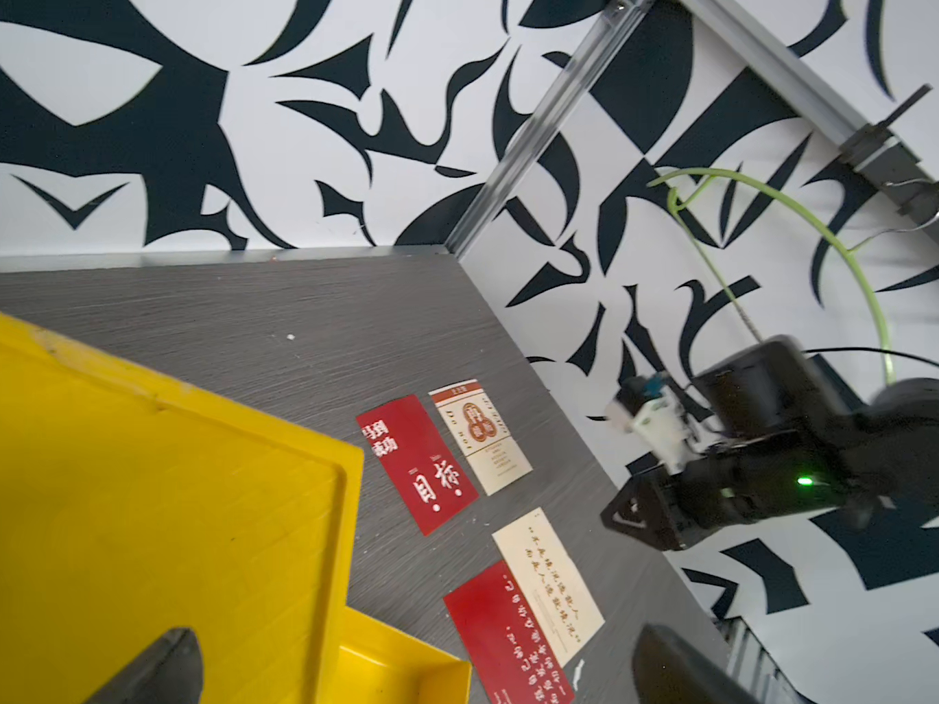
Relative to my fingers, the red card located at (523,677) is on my right.
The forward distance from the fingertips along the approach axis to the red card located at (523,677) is 223mm.
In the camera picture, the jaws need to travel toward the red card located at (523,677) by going down.
